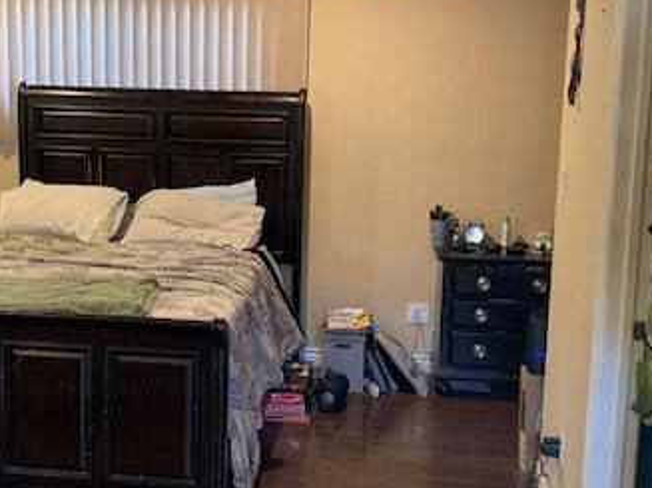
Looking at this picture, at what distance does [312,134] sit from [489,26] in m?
1.08

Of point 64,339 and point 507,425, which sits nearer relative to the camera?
point 64,339

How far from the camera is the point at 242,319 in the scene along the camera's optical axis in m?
3.58

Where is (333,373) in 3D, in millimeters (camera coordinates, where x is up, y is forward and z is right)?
(-663, 4873, 39)

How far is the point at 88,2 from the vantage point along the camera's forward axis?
16.7ft

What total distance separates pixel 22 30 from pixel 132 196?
111cm

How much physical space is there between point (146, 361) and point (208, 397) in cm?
24

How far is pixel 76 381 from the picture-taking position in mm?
3157

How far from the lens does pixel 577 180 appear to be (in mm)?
3225

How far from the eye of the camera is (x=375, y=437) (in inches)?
171

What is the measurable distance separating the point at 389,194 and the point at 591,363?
7.97ft

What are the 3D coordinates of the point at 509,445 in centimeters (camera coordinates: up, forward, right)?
(-90, 429, 82)

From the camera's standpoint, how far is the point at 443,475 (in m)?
3.92

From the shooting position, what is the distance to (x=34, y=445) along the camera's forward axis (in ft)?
10.5

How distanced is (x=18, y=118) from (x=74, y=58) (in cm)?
45

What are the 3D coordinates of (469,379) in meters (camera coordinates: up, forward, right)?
(-0.70, 4.95, 0.74)

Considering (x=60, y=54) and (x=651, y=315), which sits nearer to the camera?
(x=651, y=315)

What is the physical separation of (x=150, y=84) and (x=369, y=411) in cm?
210

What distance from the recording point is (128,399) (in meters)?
3.15

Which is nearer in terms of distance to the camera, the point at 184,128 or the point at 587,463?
the point at 587,463

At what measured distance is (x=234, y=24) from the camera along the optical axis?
16.5ft
